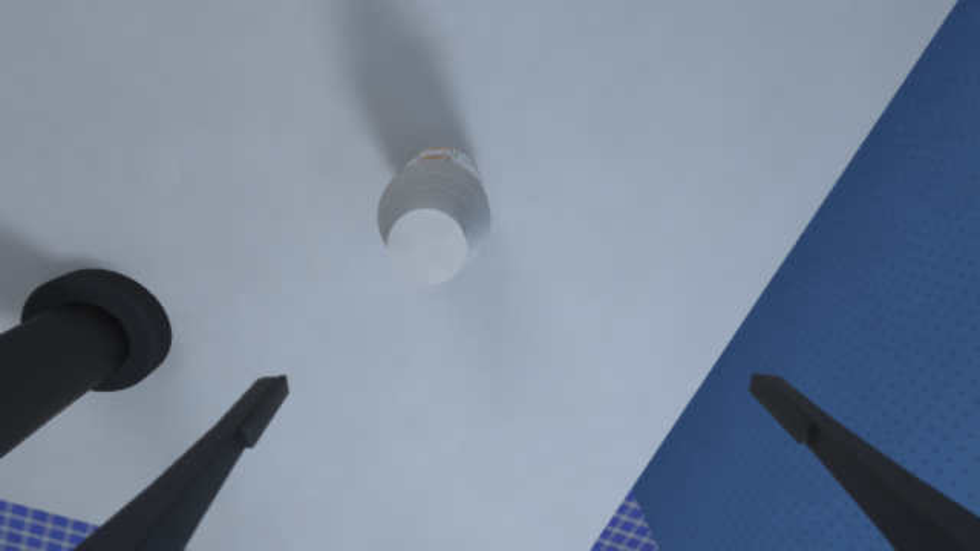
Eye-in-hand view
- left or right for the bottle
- Left.
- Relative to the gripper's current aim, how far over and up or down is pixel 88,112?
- Left by 25.8 centimetres, up by 5.5 centimetres.
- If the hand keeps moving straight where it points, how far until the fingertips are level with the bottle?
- 7.9 centimetres.
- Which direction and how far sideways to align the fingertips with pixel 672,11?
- Right by 11.4 centimetres.
